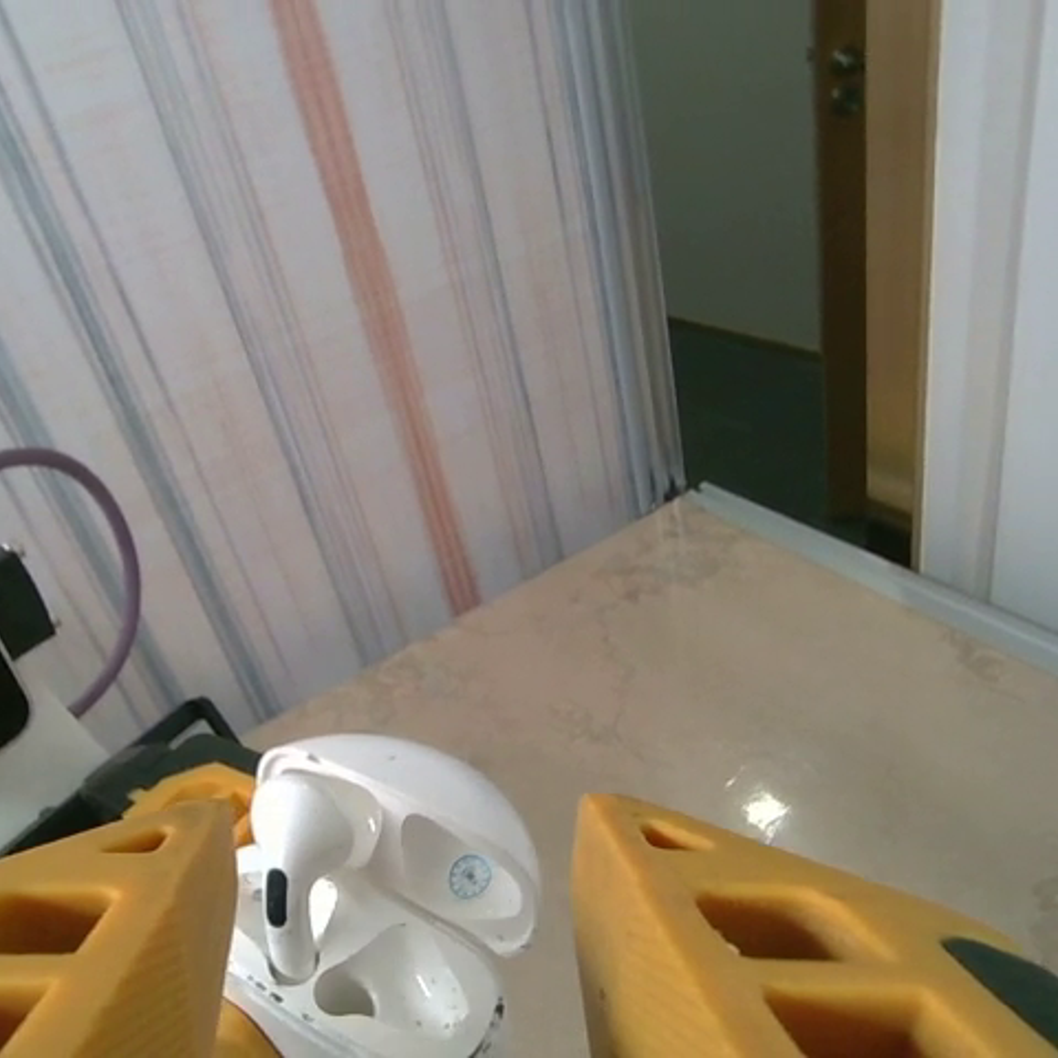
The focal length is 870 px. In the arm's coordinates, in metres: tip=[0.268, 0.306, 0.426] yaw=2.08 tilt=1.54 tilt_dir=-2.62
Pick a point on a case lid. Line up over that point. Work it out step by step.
Case lid: at (452, 849)
Spot straight below the gripper: (473, 1020)
Error right in the picture ≈ 0.001 m
Error up in the picture ≈ 0.018 m
Picture right, in the arm's axes = (cos(yaw), sin(yaw)) = (cos(2.08), sin(2.08)) = (-0.487, 0.873)
Picture up, in the arm's axes = (-sin(yaw), cos(yaw)) = (-0.873, -0.487)
Move = error right × picture right + error up × picture up = 0.001 × (-0.487, 0.873) + 0.018 × (-0.873, -0.487) = (-0.016, -0.008) m
New position = tip + move = (0.268, 0.306) + (-0.016, -0.008) = (0.252, 0.298) m
Distance to move = √((-0.016)² + (-0.008)²) = 0.018 m
Lined up already (within 0.02 m)? 0.018 < 0.02, so yes
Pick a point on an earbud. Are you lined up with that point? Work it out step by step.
Earbud: at (305, 836)
Spot straight below the gripper: (473, 1020)
Error right in the picture ≈ -0.018 m
Error up in the picture ≈ 0.018 m
Picture right, in the arm's axes = (cos(yaw), sin(yaw)) = (cos(2.08), sin(2.08)) = (-0.487, 0.873)
Picture up, in the arm's axes = (-sin(yaw), cos(yaw)) = (-0.873, -0.487)
Move = error right × picture right + error up × picture up = -0.018 × (-0.487, 0.873) + 0.018 × (-0.873, -0.487) = (-0.007, -0.024) m
New position = tip + move = (0.268, 0.306) + (-0.007, -0.024) = (0.261, 0.282) m
Distance to move = √((-0.007)² + (-0.024)²) = 0.025 m
Lined up (within 0.02 m)? 0.025 ≥ 0.02, so no
